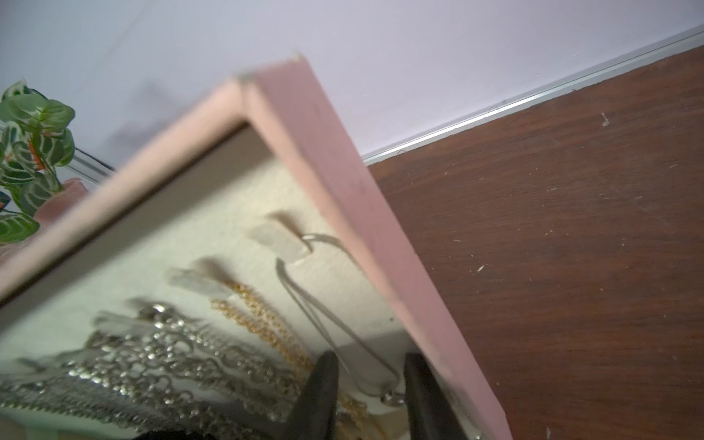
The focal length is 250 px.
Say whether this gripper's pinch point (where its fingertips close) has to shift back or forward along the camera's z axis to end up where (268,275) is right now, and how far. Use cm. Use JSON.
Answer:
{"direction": "back", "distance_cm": 2.4}

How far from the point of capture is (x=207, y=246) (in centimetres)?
6.7

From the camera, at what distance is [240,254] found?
0.07 metres

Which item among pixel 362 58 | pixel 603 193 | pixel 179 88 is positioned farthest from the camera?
pixel 179 88

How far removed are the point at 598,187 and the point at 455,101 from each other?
0.20m

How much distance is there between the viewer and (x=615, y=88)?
0.28 m

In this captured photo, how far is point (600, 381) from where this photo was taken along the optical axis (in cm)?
16.8

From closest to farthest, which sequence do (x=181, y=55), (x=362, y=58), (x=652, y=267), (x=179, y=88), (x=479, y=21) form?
(x=652, y=267) → (x=479, y=21) → (x=362, y=58) → (x=181, y=55) → (x=179, y=88)

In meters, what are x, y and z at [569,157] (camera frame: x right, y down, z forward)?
(0.220, -0.062, 0.260)

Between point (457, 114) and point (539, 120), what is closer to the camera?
point (539, 120)

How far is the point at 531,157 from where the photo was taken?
11.10 inches

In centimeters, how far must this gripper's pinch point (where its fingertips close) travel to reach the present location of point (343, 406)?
1.9

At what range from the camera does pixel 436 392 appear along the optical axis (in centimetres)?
7.3

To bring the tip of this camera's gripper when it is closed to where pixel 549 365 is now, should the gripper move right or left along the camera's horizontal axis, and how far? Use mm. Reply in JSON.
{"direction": "right", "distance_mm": 140}

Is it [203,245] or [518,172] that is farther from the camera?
[518,172]

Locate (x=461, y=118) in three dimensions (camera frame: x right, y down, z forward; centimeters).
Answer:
(14.9, -14.3, 36.8)

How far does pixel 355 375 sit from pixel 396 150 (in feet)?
1.17

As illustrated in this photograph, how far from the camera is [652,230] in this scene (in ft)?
0.64

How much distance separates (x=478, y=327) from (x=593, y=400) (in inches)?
3.10

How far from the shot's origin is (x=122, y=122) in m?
0.48

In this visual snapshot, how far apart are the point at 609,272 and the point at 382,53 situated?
326 millimetres

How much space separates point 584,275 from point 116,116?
2.444ft

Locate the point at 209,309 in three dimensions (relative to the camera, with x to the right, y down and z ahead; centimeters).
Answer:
(-5.0, 2.7, 8.1)

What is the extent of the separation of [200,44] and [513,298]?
1.611ft

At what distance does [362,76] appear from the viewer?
353mm

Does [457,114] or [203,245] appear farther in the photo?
[457,114]

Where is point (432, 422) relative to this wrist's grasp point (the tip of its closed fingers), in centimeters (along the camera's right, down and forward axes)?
(1.8, -0.2, -3.1)
